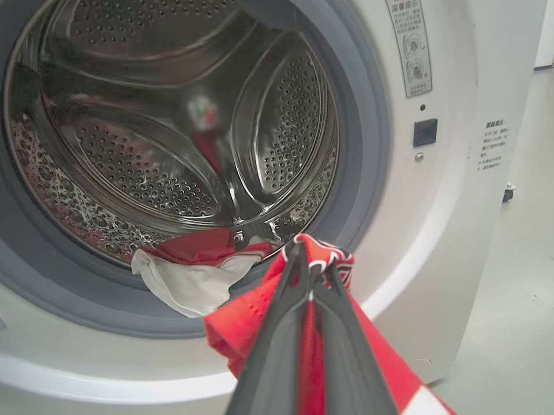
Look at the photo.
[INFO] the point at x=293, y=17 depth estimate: 7.8 in.
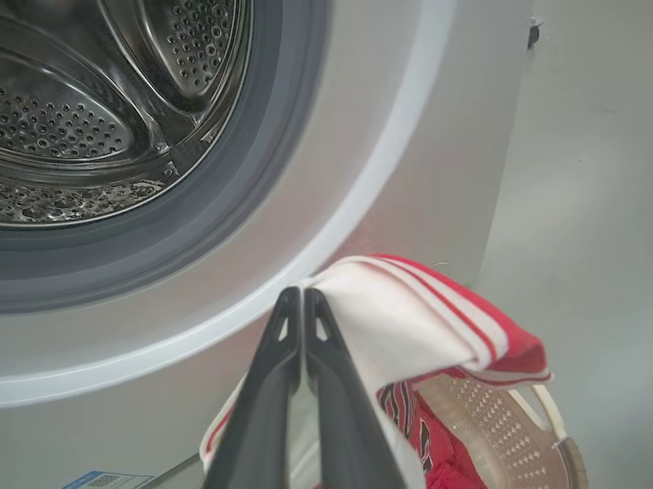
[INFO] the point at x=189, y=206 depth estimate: 8.8 in.
